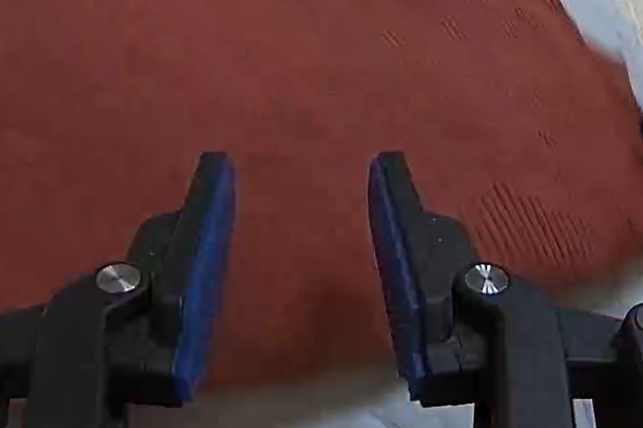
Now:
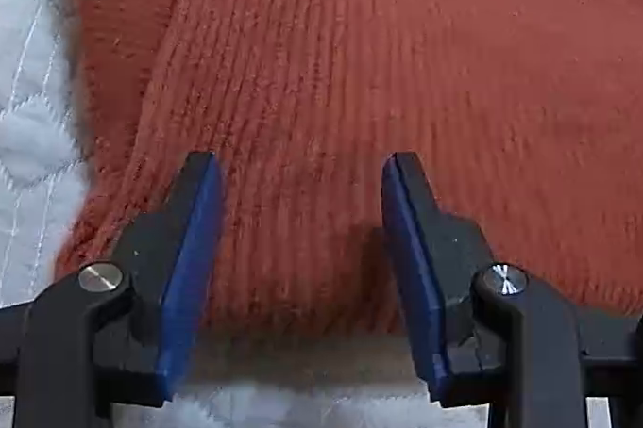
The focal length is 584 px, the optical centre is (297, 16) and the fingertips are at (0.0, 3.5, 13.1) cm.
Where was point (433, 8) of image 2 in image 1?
[143, 18]
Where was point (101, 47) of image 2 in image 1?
out of view
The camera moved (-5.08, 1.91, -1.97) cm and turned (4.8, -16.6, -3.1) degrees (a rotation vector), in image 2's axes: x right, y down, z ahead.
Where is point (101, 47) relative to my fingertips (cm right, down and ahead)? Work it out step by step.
In image 1: out of view, so can't triangulate
Depth ≈ 15.2 cm
Right of the camera ≈ -5.3 cm
Down from the camera ≈ 0.9 cm
Offset = (right, down, depth) − fingertips = (-5.3, 0.9, 15.2) − (0.0, 3.5, 13.1) = (-5.3, -2.6, 2.1) cm
Would the fingertips close on that exact spot? no
